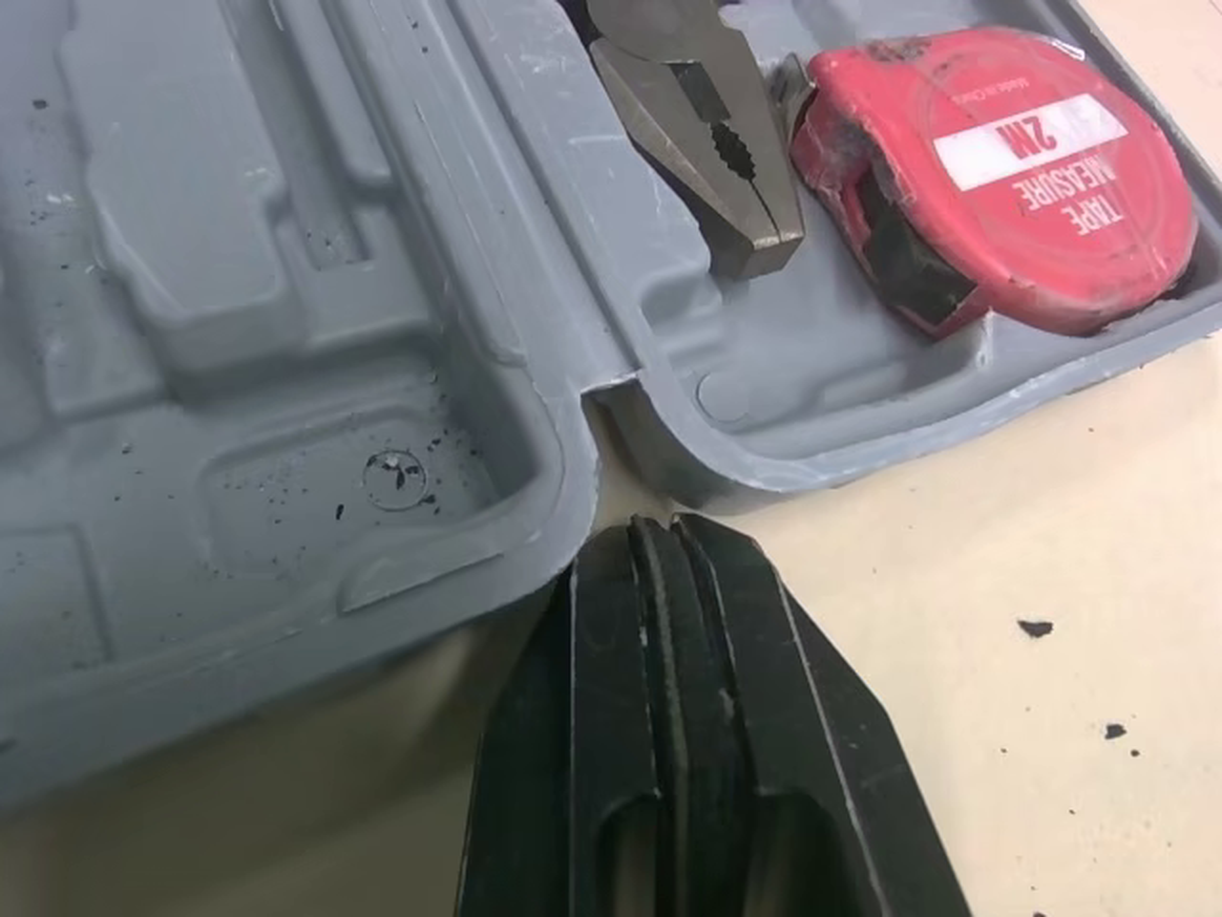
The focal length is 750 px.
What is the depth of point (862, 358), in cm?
11.1
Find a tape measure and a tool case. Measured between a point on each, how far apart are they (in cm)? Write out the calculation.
Tape measure: at (990, 180), depth ≈ 10.8 cm
Tool case: at (337, 249), depth ≈ 9.0 cm
Offset in the image plane ≈ 9.0 cm
Depth offset = 10.8 - 9.0 = 1.8 cm
Total distance = sqrt(offset in the image plane^2 + depth offset^2) = sqrt(9.0^2 + 1.8^2) = 9.2 cm
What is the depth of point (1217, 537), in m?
0.116
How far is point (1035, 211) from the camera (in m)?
0.108
